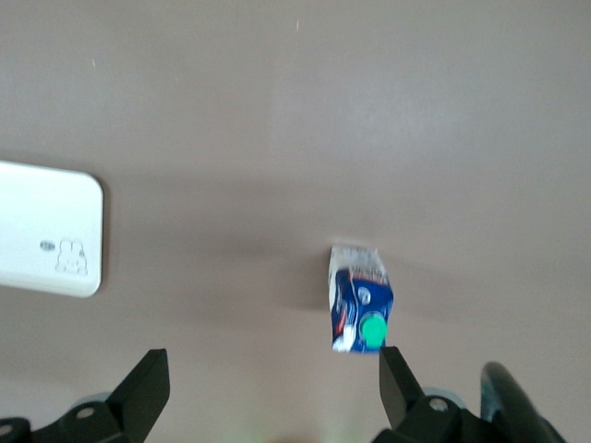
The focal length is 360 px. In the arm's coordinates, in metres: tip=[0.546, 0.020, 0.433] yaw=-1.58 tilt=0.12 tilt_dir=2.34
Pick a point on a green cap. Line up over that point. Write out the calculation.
Green cap: at (374, 328)
Spot straight below the gripper: (310, 206)
Gap right in the picture: about 0.081 m
Gap up in the picture: about -0.113 m
Picture right, in the arm's axes = (cos(yaw), sin(yaw)) = (cos(-1.58), sin(-1.58)) = (-0.009, -1.000)
Picture up, in the arm's axes = (-sin(yaw), cos(yaw)) = (1.000, -0.009)
Move = gap right * picture right + gap up * picture up = 0.081 * (-0.009, -1.000) + (-0.113) * (1.000, -0.009) = (-0.114, -0.080) m
Goal = tip + move = (0.546, 0.020) + (-0.114, -0.080) = (0.432, -0.060) m
Length of the move = sqrt((-0.114)^2 + (-0.080)^2) = 0.139 m
Lined up already (within 0.02 m)? 0.139 >= 0.02, so no
